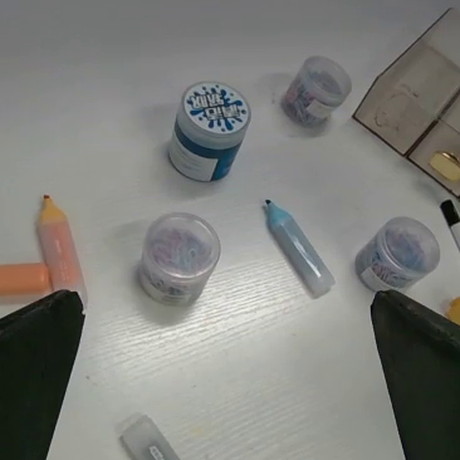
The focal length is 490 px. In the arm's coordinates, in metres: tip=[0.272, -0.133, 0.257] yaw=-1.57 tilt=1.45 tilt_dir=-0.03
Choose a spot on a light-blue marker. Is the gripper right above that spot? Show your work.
Light-blue marker: pixel (309, 267)
Going straight down, the gripper lands at: (148, 440)
Offset right in the image ≈ 0.130 m
Offset up in the image ≈ 0.156 m
Image right, in the arm's axes = (cos(yaw), sin(yaw)) = (cos(-1.57), sin(-1.57)) = (0.001, -1.000)
Image up, in the arm's axes = (-sin(yaw), cos(yaw)) = (1.000, 0.001)
Move = offset right × image right + offset up × image up = 0.130 × (0.001, -1.000) + 0.156 × (1.000, 0.001) = (0.156, -0.130) m
New position = tip + move = (0.272, -0.133) + (0.156, -0.130) = (0.428, -0.263) m
Distance to move = √(0.156² + (-0.130)²) = 0.203 m
Lined up (within 0.02 m)? 0.203 ≥ 0.02, so no
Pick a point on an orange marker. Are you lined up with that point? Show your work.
Orange marker: pixel (55, 235)
Going straight down, the gripper lands at: (148, 440)
Offset right in the image ≈ -0.089 m
Offset up in the image ≈ 0.148 m
Image right, in the arm's axes = (cos(yaw), sin(yaw)) = (cos(-1.57), sin(-1.57)) = (0.001, -1.000)
Image up, in the arm's axes = (-sin(yaw), cos(yaw)) = (1.000, 0.001)
Move = offset right × image right + offset up × image up = -0.089 × (0.001, -1.000) + 0.148 × (1.000, 0.001) = (0.148, 0.089) m
New position = tip + move = (0.272, -0.133) + (0.148, 0.089) = (0.420, -0.044) m
Distance to move = √(0.148² + 0.089²) = 0.173 m
Lined up (within 0.02 m)? 0.173 ≥ 0.02, so no
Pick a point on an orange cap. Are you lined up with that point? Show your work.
Orange cap: pixel (10, 279)
Going straight down, the gripper lands at: (148, 440)
Offset right in the image ≈ -0.112 m
Offset up in the image ≈ 0.104 m
Image right, in the arm's axes = (cos(yaw), sin(yaw)) = (cos(-1.57), sin(-1.57)) = (0.001, -1.000)
Image up, in the arm's axes = (-sin(yaw), cos(yaw)) = (1.000, 0.001)
Move = offset right × image right + offset up × image up = -0.112 × (0.001, -1.000) + 0.104 × (1.000, 0.001) = (0.104, 0.112) m
New position = tip + move = (0.272, -0.133) + (0.104, 0.112) = (0.376, -0.021) m
Distance to move = √(0.104² + 0.112²) = 0.153 m
Lined up (within 0.02 m)? 0.153 ≥ 0.02, so no
